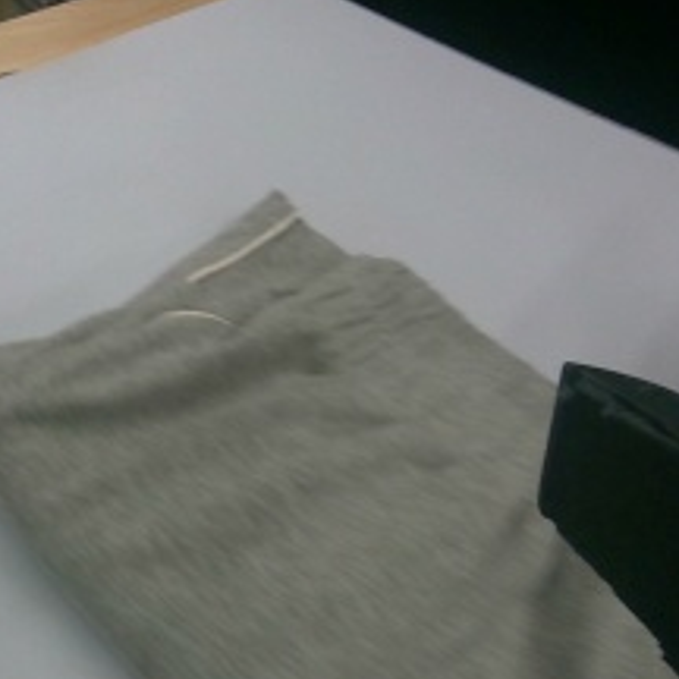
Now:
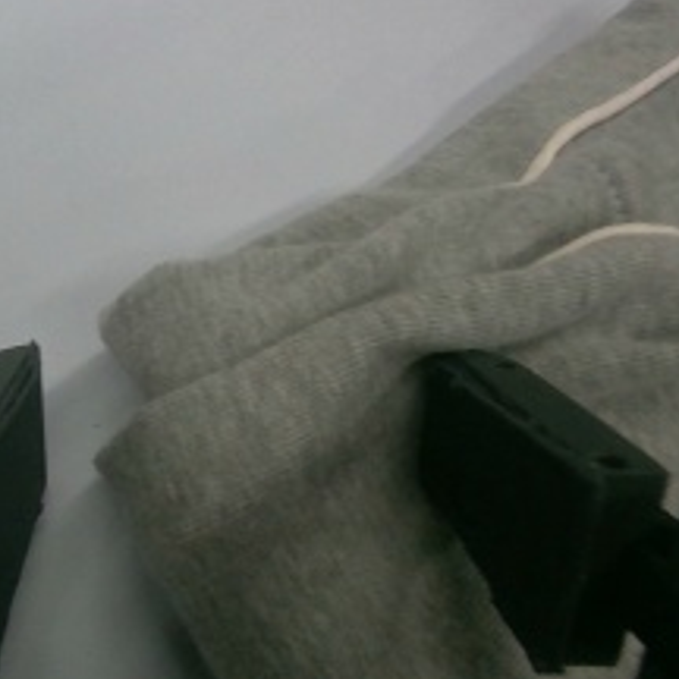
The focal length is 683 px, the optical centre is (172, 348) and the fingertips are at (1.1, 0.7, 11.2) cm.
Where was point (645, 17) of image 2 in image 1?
[250, 220]
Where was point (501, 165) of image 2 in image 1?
[168, 288]
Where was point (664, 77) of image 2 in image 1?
[252, 248]
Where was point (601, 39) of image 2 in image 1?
[229, 232]
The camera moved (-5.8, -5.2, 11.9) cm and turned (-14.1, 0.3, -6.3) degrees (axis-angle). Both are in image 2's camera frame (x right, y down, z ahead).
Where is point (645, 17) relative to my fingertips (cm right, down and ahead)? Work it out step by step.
In image 1: (250, 220)
Lens distortion: small
With the camera's turn undone = (250, 220) rotated by (14.1, -0.3, 6.3) degrees = (277, 44)
Shift in x = 277 - 645 = -368 px
Pixels from centre = 277 - 172 = 105 px
Depth = (focal length × move right - pixels from centre × move ahead) / shift = (683 × (-5.8) - 105 × 11.9) / (-368) = (-3961.4 - 1249.5) / (-368) = -5210.9 / (-368) = 14.2 cm
Right of the camera ≈ 10.0 cm
Down from the camera ≈ -7.0 cm
From the fingertips = (right, down, depth) - fingertips = (10.0, -7.0, 14.2) - (1.1, 0.7, 11.2) = (8.9, -7.7, 3.0) cm
Would closing now pinch that exact spot? no
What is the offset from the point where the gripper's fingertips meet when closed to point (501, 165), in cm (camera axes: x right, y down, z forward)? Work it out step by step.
In image 1: (168, 288)
Lens distortion: small
With the camera's turn undone = (168, 288) rotated by (14.1, -0.3, 6.3) degrees = (181, 111)
Shift in x = 181 - 501 = -320 px
Pixels from centre = 181 - 172 = 9 px
Depth = (focal length × move right - pixels from centre × move ahead) / shift = (683 × (-5.8) - 9 × 11.9) / (-320) = (-3961.4 - 107.1) / (-320) = -4068.5 / (-320) = 12.7 cm
Right of the camera = (x - centre x) × depth / focal length = (501 - 172) × 12.7 / 683 = 6.1 cm
Down from the camera = (y - centre y) × depth / focal length = (165 - 348) × 12.7 / 683 = -3.4 cm
From the fingertips = (right, down, depth) - fingertips = (6.1, -3.4, 12.7) - (1.1, 0.7, 11.2) = (5.0, -4.1, 1.5) cm
Would closing now pinch that exact spot? no
